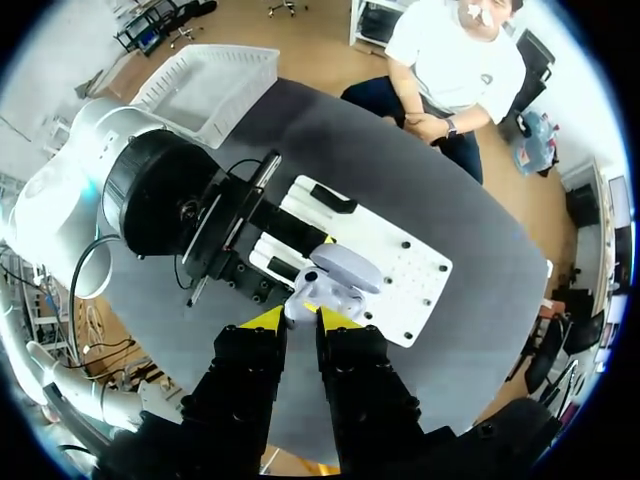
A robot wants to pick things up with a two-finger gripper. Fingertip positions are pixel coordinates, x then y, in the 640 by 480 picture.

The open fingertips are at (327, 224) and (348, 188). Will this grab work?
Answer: Yes

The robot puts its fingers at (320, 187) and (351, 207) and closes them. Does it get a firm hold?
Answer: No

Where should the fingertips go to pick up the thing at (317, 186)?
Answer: [[326, 215], [338, 191]]

